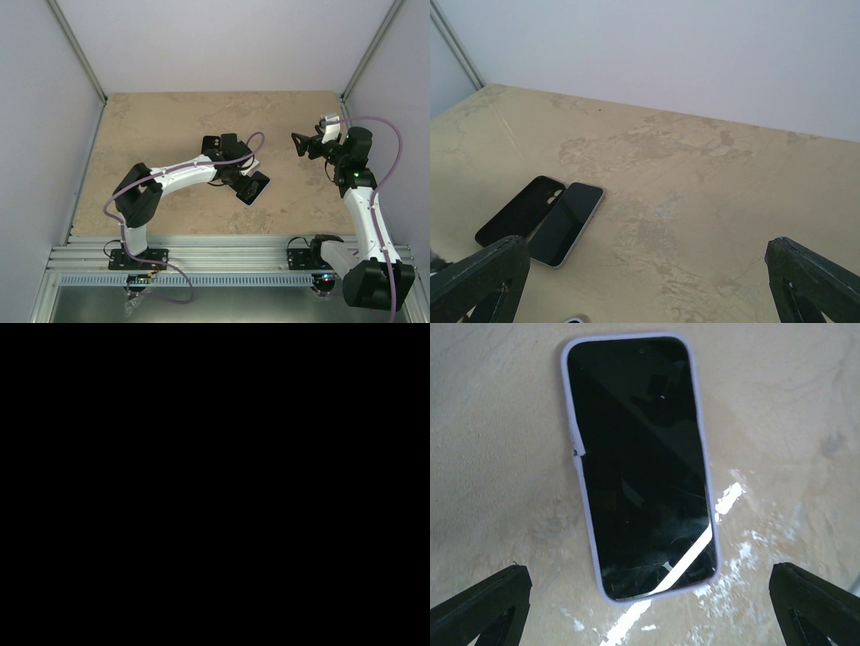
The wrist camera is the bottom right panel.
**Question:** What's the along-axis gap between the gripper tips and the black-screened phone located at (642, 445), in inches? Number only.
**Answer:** 3

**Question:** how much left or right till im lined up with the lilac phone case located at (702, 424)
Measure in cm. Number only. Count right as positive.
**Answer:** +3

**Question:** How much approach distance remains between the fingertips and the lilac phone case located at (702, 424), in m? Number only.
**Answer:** 0.08

